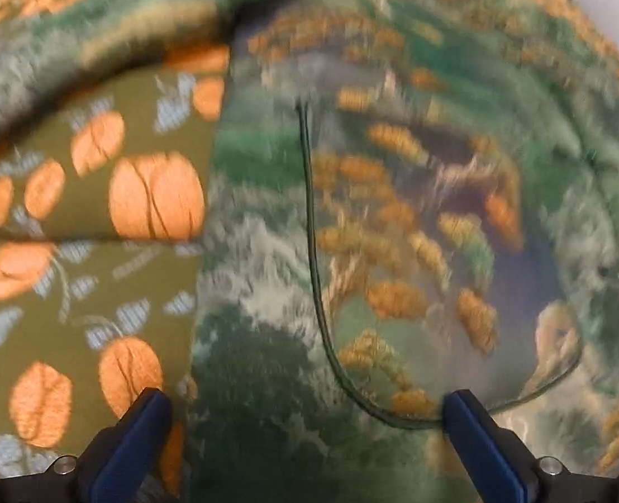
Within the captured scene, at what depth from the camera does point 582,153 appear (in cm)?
20.8

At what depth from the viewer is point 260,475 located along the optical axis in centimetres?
8.1

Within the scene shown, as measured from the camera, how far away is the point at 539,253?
0.477 feet

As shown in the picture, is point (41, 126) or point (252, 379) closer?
point (252, 379)

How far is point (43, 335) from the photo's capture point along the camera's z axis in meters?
0.11

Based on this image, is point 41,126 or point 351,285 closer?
point 351,285

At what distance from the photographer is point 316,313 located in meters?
0.10

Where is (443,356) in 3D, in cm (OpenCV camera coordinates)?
(4.6, 3.5, 10.7)

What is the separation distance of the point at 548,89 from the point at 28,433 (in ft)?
1.40

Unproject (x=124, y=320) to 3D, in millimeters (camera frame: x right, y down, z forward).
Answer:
(-71, 25, 117)

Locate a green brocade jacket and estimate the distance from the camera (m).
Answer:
[420, 217], 0.134 m

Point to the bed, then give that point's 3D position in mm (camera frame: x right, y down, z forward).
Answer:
(29, 273), at (-131, 5, 123)

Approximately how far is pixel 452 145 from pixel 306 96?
0.255 feet

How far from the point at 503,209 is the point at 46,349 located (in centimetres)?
21.5

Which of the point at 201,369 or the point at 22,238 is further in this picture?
the point at 22,238

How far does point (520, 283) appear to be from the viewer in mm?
131

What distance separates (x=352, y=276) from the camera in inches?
4.50

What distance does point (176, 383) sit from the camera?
10.7cm

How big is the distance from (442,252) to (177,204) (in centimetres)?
11.3
